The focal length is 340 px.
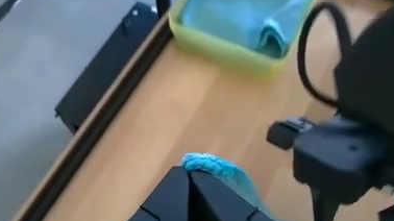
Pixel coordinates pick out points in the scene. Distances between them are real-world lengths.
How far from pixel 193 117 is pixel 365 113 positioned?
1.002ft

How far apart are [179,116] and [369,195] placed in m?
0.272

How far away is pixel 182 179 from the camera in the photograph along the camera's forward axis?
0.092 metres

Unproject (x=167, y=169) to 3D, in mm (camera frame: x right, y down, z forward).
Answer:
(-43, 82, 467)

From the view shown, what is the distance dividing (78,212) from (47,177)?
66mm

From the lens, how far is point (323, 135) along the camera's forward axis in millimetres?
242

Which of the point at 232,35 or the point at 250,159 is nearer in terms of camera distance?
the point at 250,159

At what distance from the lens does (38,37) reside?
1.635 meters

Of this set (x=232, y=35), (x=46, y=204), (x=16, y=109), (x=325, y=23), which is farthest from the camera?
(x=16, y=109)

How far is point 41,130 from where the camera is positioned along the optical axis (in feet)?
4.573

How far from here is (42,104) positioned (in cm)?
145.3

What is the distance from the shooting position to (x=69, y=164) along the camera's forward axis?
0.452 m

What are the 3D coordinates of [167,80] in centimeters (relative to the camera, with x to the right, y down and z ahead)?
(-4.9, -4.6, 53.4)

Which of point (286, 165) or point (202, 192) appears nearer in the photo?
point (202, 192)

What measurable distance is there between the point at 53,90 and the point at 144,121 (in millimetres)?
1154

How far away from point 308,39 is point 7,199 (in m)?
1.247

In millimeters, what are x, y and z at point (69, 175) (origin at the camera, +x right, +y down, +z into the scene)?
(-179, 91, 451)

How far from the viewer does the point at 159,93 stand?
1.716ft

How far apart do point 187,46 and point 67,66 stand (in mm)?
1169

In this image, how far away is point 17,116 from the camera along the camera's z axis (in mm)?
1426

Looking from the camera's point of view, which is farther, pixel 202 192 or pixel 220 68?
pixel 220 68

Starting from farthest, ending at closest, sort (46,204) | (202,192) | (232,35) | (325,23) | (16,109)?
(16,109) > (325,23) > (232,35) > (46,204) > (202,192)

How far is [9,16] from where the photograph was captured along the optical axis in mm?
1705
